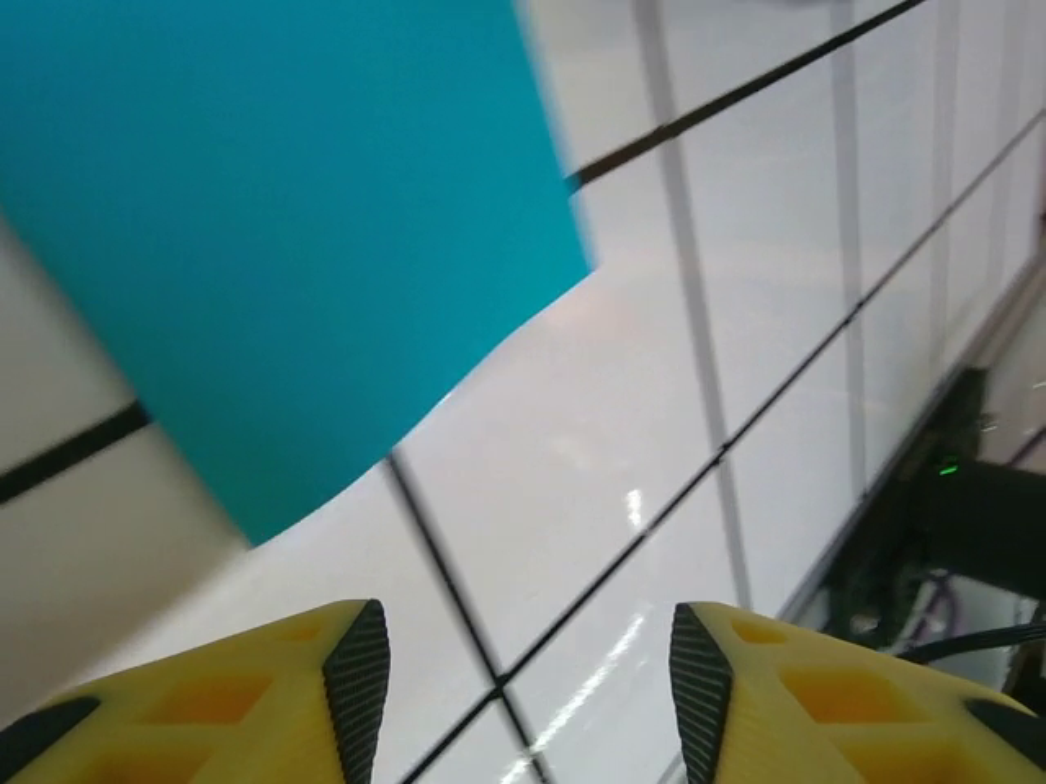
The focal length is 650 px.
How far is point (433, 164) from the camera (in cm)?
11.7
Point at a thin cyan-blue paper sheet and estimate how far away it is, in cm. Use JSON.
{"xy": [296, 204], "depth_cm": 10.1}
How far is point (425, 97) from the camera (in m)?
0.113
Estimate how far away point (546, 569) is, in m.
0.160
